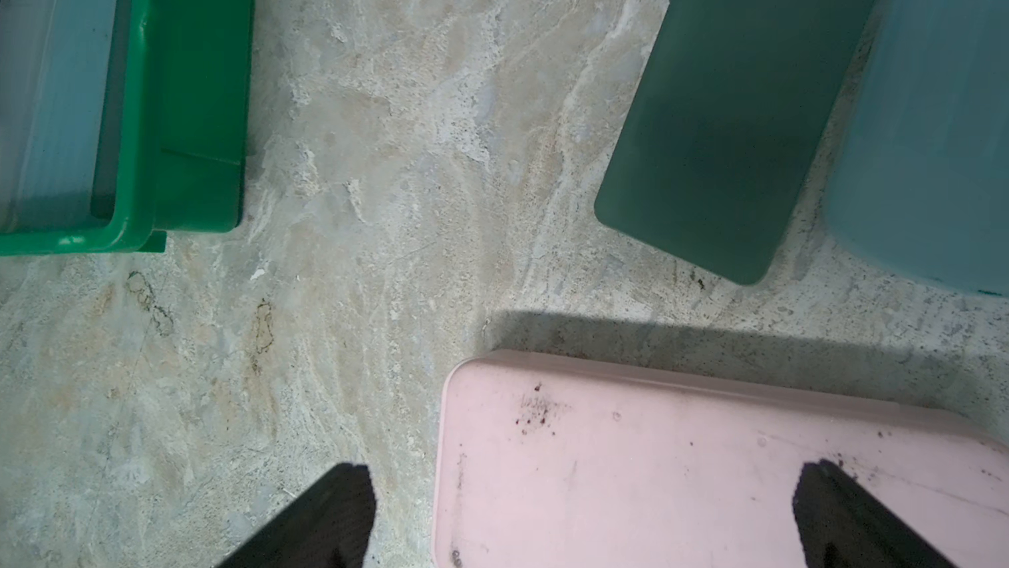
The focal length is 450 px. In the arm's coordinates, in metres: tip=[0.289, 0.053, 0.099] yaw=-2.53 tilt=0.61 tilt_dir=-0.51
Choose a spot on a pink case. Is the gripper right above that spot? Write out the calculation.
Pink case: at (615, 521)
Going straight down, the gripper lands at: (627, 402)
Offset right in the picture ≈ -0.005 m
Offset up in the picture ≈ -0.040 m
Picture right, in the arm's axes = (cos(yaw), sin(yaw)) = (cos(-2.53), sin(-2.53)) = (-0.819, -0.574)
Picture up, in the arm's axes = (-sin(yaw), cos(yaw)) = (0.574, -0.819)
Move = offset right × picture right + offset up × picture up = -0.005 × (-0.819, -0.574) + (-0.040) × (0.574, -0.819) = (-0.019, 0.036) m
Goal = tip + move = (0.289, 0.053) + (-0.019, 0.036) = (0.270, 0.089) m
Length of the move = √((-0.019)² + 0.036²) = 0.041 m
Lined up (within 0.02 m)? 0.041 ≥ 0.02, so no
